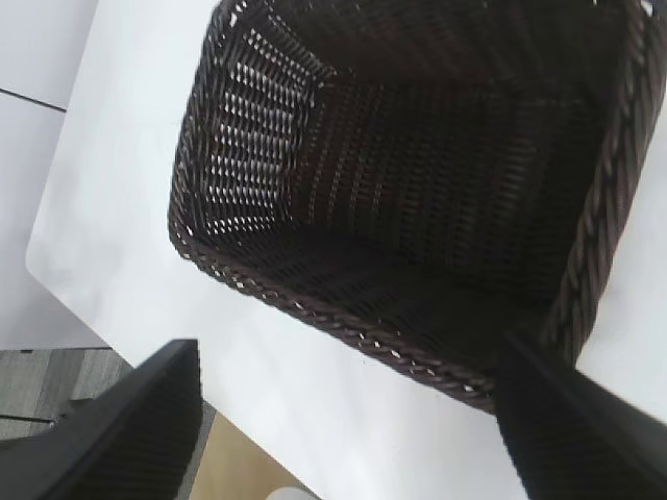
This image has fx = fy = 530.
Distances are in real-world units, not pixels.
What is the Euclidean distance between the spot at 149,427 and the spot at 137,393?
about 0.7cm
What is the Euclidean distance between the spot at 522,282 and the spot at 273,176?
about 20.8cm
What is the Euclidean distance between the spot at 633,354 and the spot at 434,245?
about 12.6cm
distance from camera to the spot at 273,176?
about 42.4cm
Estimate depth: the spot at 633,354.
about 28.7cm
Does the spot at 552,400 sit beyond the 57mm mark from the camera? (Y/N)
Y
